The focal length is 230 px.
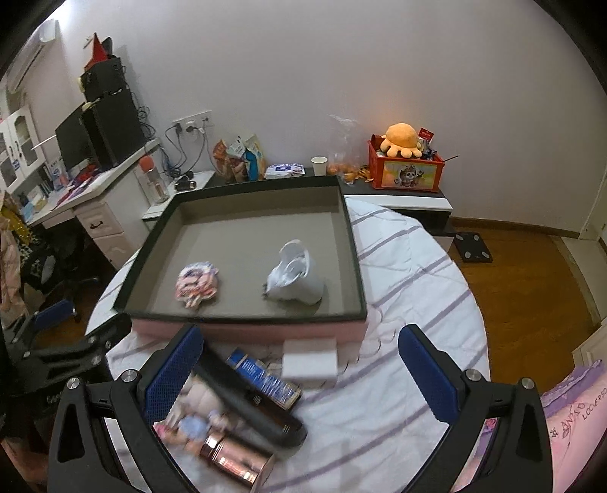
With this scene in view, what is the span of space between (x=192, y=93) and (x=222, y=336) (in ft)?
3.96

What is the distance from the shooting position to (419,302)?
0.24 meters

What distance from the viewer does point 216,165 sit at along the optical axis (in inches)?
46.01

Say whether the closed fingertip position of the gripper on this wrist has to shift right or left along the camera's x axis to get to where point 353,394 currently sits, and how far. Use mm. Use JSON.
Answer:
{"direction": "right", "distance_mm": 49}

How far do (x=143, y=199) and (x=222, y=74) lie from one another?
740mm

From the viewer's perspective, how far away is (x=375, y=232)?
1.060 ft

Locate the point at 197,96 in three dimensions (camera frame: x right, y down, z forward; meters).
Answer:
(-0.507, -0.814, 0.877)

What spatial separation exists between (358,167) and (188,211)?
36.03 inches

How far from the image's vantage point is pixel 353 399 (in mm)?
181

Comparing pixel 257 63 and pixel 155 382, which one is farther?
pixel 257 63

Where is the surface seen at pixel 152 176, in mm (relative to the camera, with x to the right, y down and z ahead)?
(-711, -404, 925)

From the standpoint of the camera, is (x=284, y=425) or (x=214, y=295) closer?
(x=284, y=425)

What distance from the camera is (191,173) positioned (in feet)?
3.77

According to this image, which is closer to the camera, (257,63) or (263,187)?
(263,187)

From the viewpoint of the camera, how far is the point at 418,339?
88 mm

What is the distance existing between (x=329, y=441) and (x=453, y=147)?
1.34 m

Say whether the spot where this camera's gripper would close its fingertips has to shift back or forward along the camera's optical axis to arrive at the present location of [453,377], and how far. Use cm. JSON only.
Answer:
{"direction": "back", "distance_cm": 6.7}

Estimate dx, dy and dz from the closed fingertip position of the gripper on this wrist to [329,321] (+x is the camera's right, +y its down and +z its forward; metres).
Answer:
(0.024, 0.014, 0.058)

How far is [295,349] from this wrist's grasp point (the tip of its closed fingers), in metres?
0.09

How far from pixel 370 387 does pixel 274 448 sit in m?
0.10

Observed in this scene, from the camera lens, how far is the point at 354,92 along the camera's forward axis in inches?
32.93

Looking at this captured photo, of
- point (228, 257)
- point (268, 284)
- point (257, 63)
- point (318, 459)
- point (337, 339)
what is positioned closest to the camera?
point (318, 459)

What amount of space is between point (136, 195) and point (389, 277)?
118.2 centimetres

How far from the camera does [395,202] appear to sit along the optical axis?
35.14 inches

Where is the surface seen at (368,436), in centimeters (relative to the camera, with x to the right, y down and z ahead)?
(6.1, 15.3, 15.5)

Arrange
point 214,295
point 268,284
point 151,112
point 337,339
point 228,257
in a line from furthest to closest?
point 151,112 > point 228,257 > point 214,295 > point 268,284 > point 337,339

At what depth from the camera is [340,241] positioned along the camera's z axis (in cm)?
31.1
